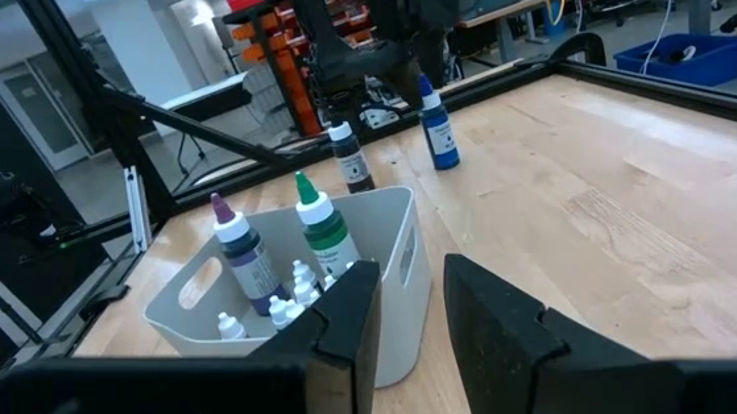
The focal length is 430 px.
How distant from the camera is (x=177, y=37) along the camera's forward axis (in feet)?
13.31

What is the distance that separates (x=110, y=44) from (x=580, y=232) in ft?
15.73

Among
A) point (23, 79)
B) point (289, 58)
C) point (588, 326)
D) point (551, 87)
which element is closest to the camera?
point (588, 326)

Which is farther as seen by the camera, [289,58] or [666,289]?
[289,58]

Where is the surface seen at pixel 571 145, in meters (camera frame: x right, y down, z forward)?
(0.228, -0.069, 0.475)

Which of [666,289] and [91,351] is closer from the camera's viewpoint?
[666,289]

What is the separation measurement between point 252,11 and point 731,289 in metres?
2.63

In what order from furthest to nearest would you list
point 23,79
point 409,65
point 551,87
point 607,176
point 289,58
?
point 23,79
point 289,58
point 551,87
point 409,65
point 607,176

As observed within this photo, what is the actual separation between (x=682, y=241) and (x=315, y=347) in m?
0.33

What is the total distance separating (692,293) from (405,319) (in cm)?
17.6

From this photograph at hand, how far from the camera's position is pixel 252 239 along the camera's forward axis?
1.203 ft

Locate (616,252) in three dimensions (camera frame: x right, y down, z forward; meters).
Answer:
(0.182, 0.033, 0.311)

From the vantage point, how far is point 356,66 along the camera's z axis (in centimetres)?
42.7

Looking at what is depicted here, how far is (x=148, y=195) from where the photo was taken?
2.357ft

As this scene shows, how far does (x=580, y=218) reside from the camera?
0.36 m

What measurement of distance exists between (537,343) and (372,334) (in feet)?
0.10

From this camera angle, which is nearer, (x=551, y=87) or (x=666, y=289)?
(x=666, y=289)

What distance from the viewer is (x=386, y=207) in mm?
350

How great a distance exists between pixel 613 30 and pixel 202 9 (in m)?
3.55

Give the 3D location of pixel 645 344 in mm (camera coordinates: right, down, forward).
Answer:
(157, 78, 240)

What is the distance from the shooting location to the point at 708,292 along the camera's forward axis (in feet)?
0.84

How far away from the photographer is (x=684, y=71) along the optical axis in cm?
207.4

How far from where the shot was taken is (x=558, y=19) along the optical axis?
7.426 ft
